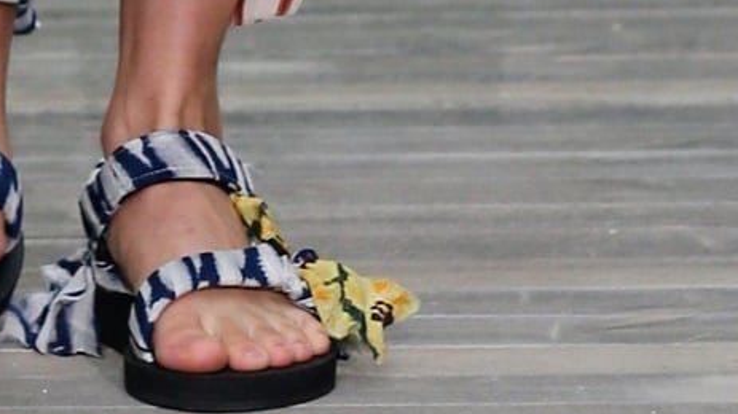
Looking through the camera, the blue and white striped strap located at x=211, y=279 is about 2.14 m away.
